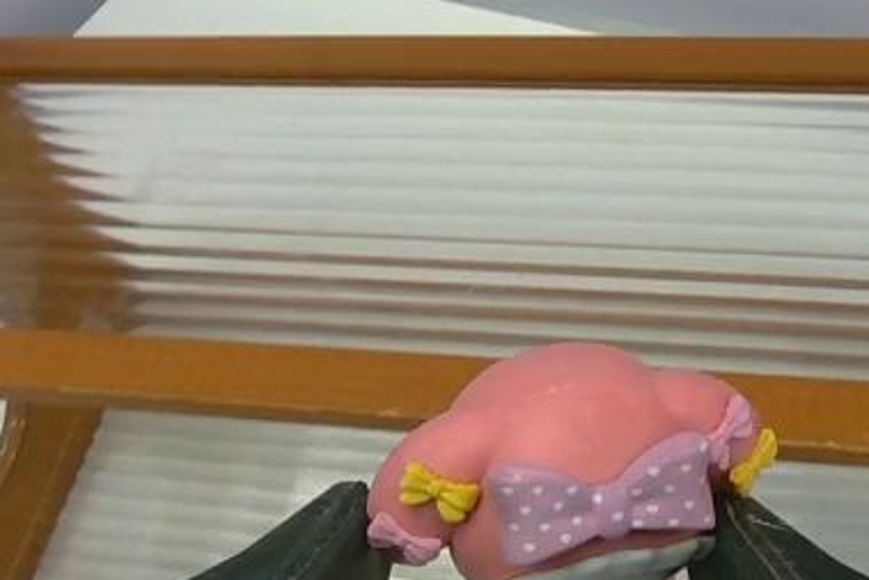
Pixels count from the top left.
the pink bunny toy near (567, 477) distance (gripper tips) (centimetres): 3.7
